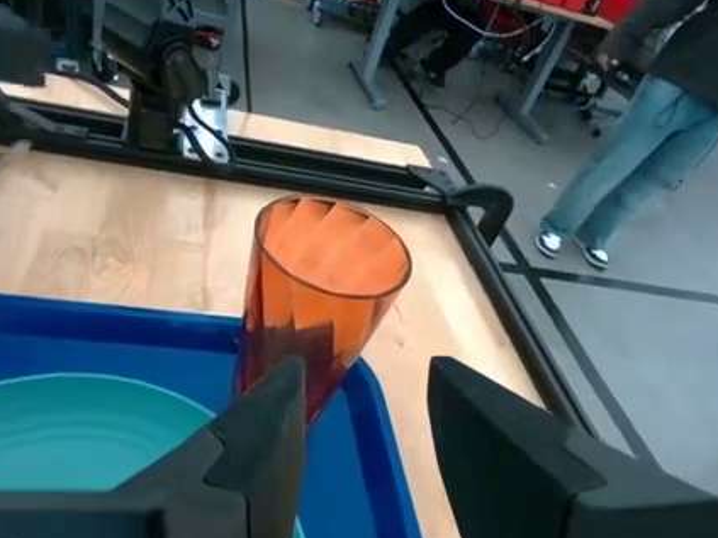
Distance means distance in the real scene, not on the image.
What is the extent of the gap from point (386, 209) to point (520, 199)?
2474mm

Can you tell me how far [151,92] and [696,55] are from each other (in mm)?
1974

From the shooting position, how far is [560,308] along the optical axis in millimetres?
2273

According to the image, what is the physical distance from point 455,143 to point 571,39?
1277mm

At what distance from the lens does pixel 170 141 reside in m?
0.582

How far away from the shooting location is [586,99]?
4.420m

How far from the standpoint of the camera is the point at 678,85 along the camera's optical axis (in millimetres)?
1965

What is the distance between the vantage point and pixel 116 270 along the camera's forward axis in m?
0.449

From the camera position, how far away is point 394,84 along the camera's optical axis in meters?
3.782

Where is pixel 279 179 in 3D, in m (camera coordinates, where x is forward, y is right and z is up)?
(0.626, -0.093, 0.103)

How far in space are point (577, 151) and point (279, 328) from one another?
396.7 cm

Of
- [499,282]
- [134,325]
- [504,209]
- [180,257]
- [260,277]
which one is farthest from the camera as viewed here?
[504,209]

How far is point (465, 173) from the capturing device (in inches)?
119.15

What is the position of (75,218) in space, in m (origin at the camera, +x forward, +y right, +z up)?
(0.480, -0.261, 0.047)

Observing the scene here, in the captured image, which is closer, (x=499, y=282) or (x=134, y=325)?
(x=134, y=325)

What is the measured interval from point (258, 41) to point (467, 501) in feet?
12.779

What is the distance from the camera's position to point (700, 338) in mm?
2439

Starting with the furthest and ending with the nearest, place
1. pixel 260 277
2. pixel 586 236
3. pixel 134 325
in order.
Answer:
1. pixel 586 236
2. pixel 134 325
3. pixel 260 277

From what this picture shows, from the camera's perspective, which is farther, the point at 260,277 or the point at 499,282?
the point at 499,282

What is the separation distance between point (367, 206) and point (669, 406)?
1816 mm

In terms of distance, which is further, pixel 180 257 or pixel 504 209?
pixel 504 209

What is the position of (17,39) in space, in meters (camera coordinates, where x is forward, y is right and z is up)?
(0.328, -0.215, 0.145)

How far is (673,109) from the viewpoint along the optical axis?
2.036m
